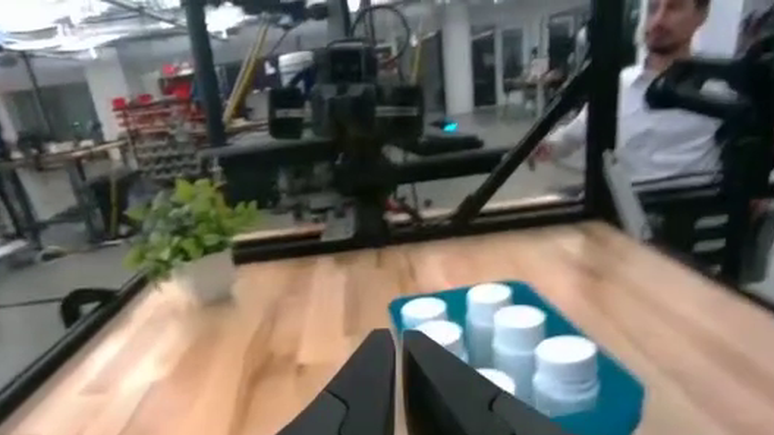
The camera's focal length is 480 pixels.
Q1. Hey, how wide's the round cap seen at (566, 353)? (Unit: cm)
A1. 3 cm.

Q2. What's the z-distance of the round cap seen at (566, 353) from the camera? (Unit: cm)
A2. 28 cm.

